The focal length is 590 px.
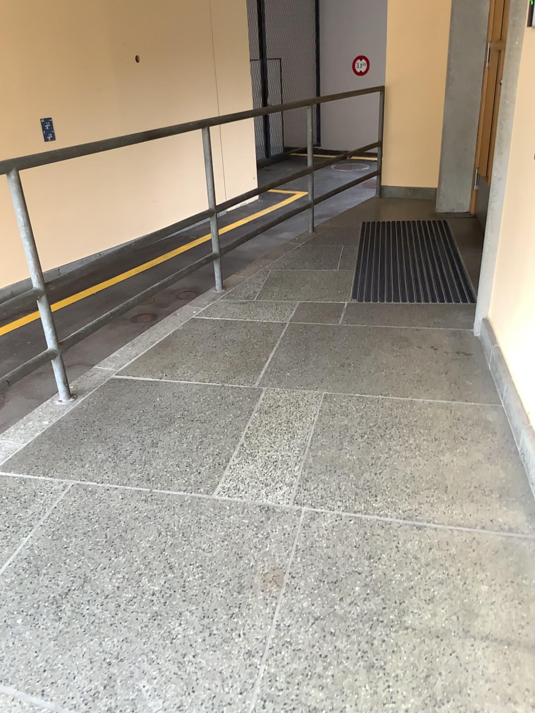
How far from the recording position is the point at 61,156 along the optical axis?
7.21 ft

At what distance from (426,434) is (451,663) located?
88 cm

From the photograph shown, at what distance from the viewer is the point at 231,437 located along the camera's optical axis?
2111mm

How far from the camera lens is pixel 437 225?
4.55m

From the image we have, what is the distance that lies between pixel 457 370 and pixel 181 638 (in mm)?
1575

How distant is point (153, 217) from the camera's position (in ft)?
9.22

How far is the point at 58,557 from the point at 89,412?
769 millimetres

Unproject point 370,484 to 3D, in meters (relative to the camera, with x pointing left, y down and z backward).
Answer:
(-0.32, 0.42, -1.83)

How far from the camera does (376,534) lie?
1634 millimetres

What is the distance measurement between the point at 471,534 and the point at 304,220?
3.32 metres

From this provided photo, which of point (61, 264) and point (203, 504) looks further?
point (61, 264)

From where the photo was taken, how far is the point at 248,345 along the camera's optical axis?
2793 mm

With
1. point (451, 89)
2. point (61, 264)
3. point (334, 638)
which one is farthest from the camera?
point (451, 89)

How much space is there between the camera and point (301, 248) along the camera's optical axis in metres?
4.15

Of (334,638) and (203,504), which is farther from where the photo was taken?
(203,504)

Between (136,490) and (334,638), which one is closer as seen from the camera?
(334,638)

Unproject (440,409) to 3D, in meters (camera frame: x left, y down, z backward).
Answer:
(-0.65, 0.23, -2.19)

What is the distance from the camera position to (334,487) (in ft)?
6.01

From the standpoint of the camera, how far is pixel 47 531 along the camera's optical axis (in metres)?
1.71

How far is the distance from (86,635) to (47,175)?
5.18ft

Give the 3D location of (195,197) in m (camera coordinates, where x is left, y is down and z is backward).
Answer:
(0.38, -0.80, -3.12)

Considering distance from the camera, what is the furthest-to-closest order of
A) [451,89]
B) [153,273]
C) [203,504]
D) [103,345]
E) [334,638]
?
1. [451,89]
2. [153,273]
3. [103,345]
4. [203,504]
5. [334,638]

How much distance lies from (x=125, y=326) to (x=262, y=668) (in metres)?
1.71
